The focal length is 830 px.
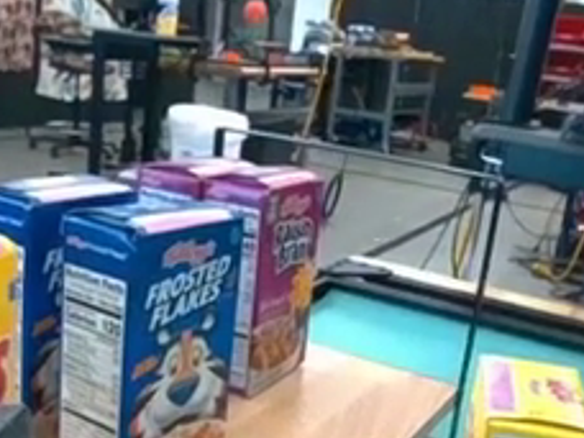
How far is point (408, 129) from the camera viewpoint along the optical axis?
14.962ft

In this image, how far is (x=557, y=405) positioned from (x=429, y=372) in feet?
1.108

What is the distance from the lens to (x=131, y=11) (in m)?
3.614

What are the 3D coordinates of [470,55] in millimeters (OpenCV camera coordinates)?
(930, -847, 4455)

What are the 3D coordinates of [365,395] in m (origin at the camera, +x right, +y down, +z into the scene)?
(0.044, 0.107, 0.494)

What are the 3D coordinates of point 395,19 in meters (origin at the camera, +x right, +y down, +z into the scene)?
(0.545, -1.042, 4.497)

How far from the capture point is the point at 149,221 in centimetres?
33.8

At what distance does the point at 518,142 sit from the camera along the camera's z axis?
1113mm

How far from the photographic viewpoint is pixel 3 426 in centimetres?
9.5

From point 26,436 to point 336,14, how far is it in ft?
14.944

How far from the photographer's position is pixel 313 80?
14.389 feet

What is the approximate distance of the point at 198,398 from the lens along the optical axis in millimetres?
370

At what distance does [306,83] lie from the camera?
4462 mm

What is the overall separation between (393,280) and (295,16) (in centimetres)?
398.2

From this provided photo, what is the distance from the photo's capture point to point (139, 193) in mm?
402
